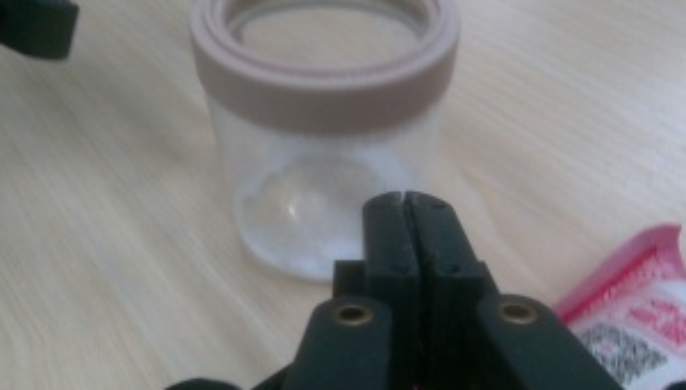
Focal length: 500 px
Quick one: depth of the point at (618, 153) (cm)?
roughly 24.2 cm
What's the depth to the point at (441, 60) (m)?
roughly 0.133 m
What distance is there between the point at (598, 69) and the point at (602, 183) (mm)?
roughly 97 mm
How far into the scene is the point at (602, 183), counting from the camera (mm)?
roughly 228 mm
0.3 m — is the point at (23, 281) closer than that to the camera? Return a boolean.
true
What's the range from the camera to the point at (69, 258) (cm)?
roughly 19.6 cm
